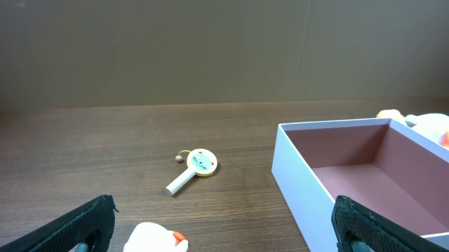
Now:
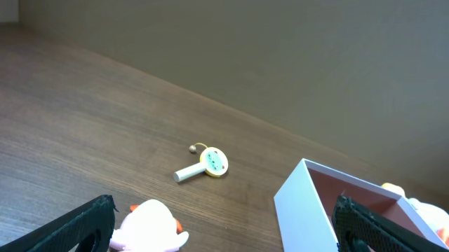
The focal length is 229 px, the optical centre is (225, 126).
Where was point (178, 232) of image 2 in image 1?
[177, 244]
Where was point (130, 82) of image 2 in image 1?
[103, 121]
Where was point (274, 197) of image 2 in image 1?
[272, 171]
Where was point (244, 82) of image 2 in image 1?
[209, 75]
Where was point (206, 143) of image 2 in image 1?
[191, 147]
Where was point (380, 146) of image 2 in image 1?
[366, 77]
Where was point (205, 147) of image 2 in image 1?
[189, 152]
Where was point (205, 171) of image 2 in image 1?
[195, 174]
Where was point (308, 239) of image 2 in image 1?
[306, 198]
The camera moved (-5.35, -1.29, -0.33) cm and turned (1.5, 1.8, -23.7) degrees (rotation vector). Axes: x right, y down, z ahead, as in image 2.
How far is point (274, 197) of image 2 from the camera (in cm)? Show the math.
In image 1: (272, 171)
Lens distortion: small
With the camera's turn undone = (272, 171) rotated by (-1.5, -1.8, 23.7) degrees = (242, 191)
Shift in x = 242 - 274 = -32 px
Pixels from centre = 242 - 225 = 17 px
Depth = (focal length · move right - pixels from centre · move ahead) / shift = (229 · (-5.35) - 17 · (-0.33)) / (-32) = (-1225.15 - (-5.61)) / (-32) = -1219.54 / (-32) = 38.1 cm
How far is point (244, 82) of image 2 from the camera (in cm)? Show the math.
In image 1: (209, 75)
Lens distortion: small
With the camera's turn undone = (209, 75) rotated by (-1.5, -1.8, 23.7) degrees = (223, 77)
Shift in x = 223 - 244 = -21 px
Pixels from centre = 223 - 225 = -2 px
Depth = (focal length · move right - pixels from centre · move ahead) / shift = (229 · (-5.35) - (-2) · (-0.33)) / (-21) = (-1225.15 - 0.66) / (-21) = -1225.81 / (-21) = 58.4 cm
